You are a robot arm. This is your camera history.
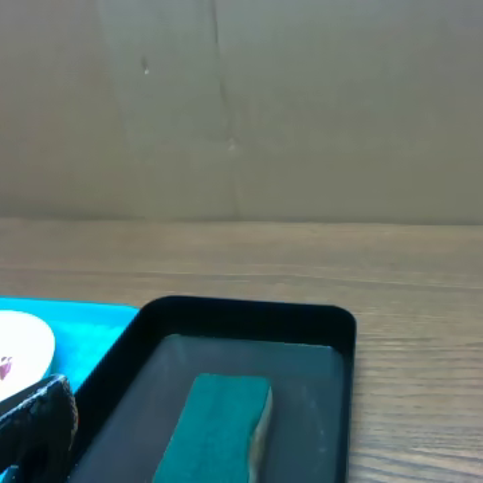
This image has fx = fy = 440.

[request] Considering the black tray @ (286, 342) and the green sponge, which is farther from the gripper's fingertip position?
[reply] the black tray
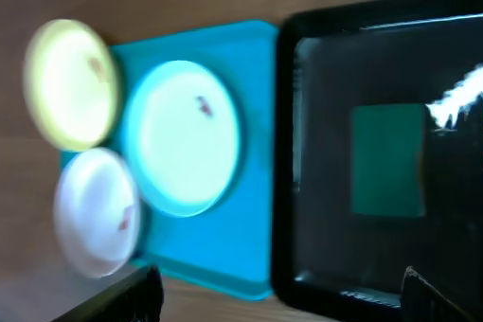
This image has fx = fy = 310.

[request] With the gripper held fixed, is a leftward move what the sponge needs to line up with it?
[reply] yes
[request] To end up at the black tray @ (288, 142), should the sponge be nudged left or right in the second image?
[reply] left
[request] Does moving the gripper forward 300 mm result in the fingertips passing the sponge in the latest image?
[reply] yes
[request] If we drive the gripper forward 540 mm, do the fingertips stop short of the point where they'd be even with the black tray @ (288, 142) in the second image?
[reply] no
